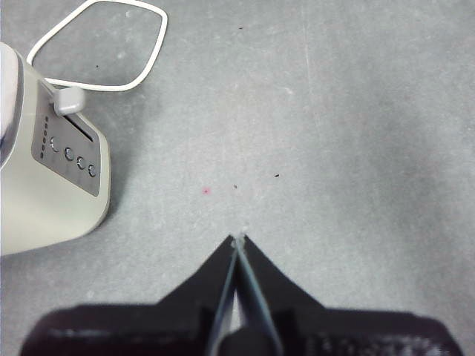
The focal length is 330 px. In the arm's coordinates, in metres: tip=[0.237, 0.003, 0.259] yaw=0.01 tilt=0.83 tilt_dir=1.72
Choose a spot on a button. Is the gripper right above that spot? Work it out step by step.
Button: pixel (68, 151)
Going straight down, the gripper lands at: (276, 301)
Offset right in the picture ≈ -0.192 m
Offset up in the picture ≈ 0.129 m
Picture right, in the arm's axes = (cos(yaw), sin(yaw)) = (cos(0.01), sin(0.01)) = (1.000, 0.010)
Picture up, in the arm's axes = (-sin(yaw), cos(yaw)) = (-0.010, 1.000)
Move = offset right · picture right + offset up · picture up = -0.192 · (1.000, 0.010) + 0.129 · (-0.010, 1.000) = (-0.193, 0.127) m
Goal = tip + move = (0.237, 0.003) + (-0.193, 0.127) = (0.044, 0.130) m
Distance to move = √((-0.193)² + 0.127²) = 0.231 m
Lined up (within 0.02 m)? 0.231 ≥ 0.02, so no
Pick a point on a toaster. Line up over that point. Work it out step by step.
Toaster: pixel (55, 159)
Going straight down, the gripper lands at: (276, 301)
Offset right in the picture ≈ -0.190 m
Offset up in the picture ≈ 0.112 m
Picture right, in the arm's axes = (cos(yaw), sin(yaw)) = (cos(0.01), sin(0.01)) = (1.000, 0.010)
Picture up, in the arm's axes = (-sin(yaw), cos(yaw)) = (-0.010, 1.000)
Move = offset right · picture right + offset up · picture up = -0.190 · (1.000, 0.010) + 0.112 · (-0.010, 1.000) = (-0.191, 0.110) m
Goal = tip + move = (0.237, 0.003) + (-0.191, 0.110) = (0.046, 0.113) m
Distance to move = √((-0.191)² + 0.110²) = 0.220 m
Lined up before moving (within 0.02 m)? 0.220 ≥ 0.02, so no
